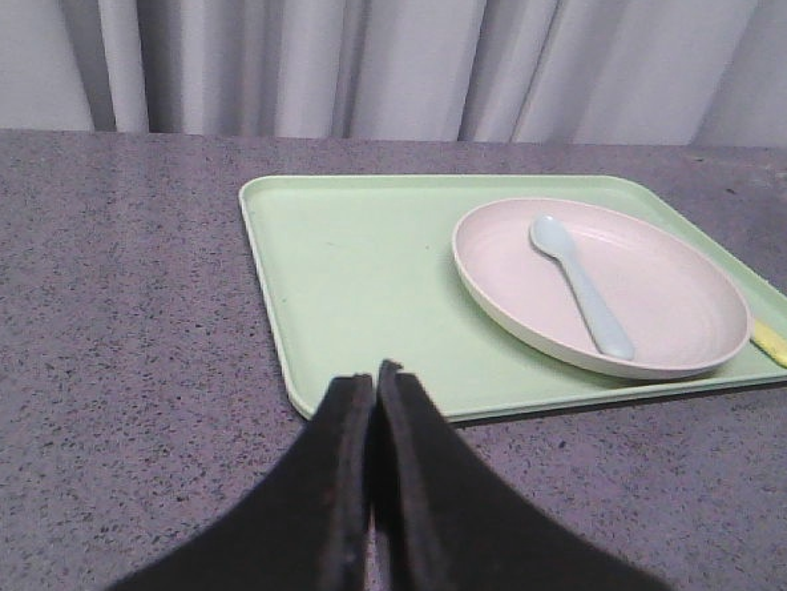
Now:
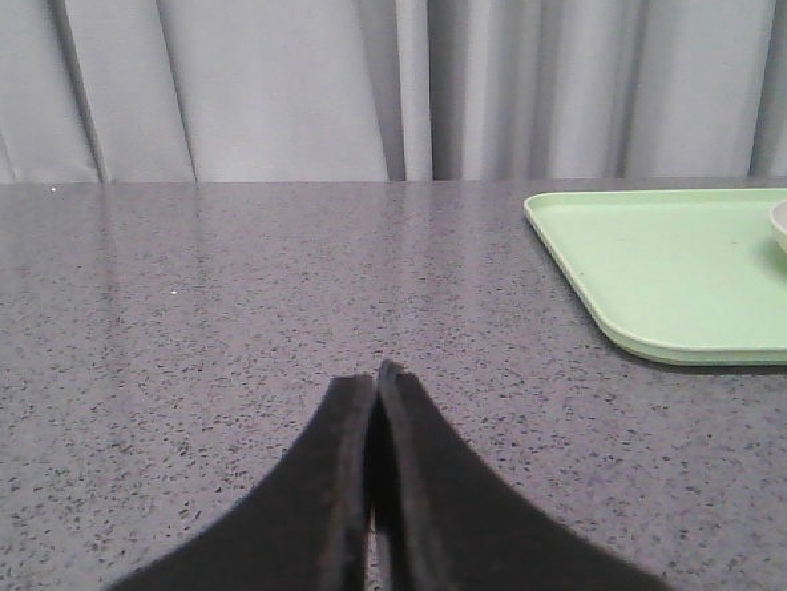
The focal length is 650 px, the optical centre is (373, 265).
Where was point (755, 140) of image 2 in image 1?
[465, 107]
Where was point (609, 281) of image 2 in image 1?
[309, 309]
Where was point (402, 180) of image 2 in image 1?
[110, 131]
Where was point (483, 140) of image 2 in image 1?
[203, 93]
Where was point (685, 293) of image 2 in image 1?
[373, 324]
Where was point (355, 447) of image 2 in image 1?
on the gripper
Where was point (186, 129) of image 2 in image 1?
out of view
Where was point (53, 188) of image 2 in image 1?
out of view
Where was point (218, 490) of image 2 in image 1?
out of view
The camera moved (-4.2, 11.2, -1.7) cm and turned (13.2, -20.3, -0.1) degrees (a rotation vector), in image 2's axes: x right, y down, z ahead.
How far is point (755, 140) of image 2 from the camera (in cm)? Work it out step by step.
Same point in image 1: (465, 107)
Lens distortion: small
With the camera's turn undone = (465, 107) rotated by (-13.2, 20.3, 0.1) degrees = (718, 252)
Parallax in y = 252 − 140 = 112 px
Pixels from centre = 252 − 265 = -13 px
Depth = (focal length × move down − pixels from centre × move ahead) / parallax = (650 × 11.2 − (-13) × (-1.7)) / 112 = (7280 − 22.1) / 112 = 7257.9 / 112 = 64.8 cm
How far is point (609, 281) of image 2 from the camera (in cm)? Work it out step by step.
Same point in image 1: (309, 309)
Lens distortion: small
With the camera's turn undone = (309, 309) rotated by (-13.2, 20.3, 0.1) degrees = (546, 470)
Parallax in y = 470 − 281 = 189 px
Pixels from centre = 470 − 265 = 205 px
Depth = (focal length × move down − pixels from centre × move ahead) / parallax = (650 × 11.2 − 205 × (-1.7)) / 189 = (7280 − (-348.5)) / 189 = 7628.5 / 189 = 40.4 cm
